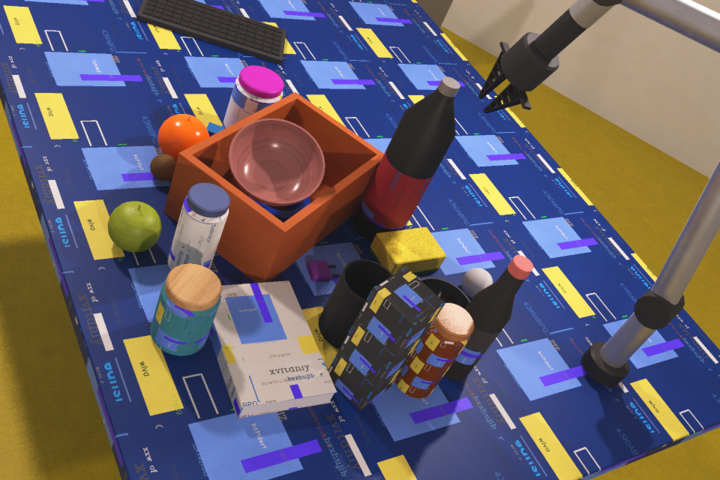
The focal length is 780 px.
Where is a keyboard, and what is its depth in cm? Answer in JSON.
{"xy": [216, 27], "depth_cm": 162.1}
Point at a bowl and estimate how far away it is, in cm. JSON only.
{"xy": [276, 162], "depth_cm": 122.4}
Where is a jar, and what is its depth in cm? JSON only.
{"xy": [186, 309], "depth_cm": 97.2}
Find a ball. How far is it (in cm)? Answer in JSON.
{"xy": [163, 166], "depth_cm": 123.3}
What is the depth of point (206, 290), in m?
0.988
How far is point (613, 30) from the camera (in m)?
3.463
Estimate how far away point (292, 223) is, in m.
1.117
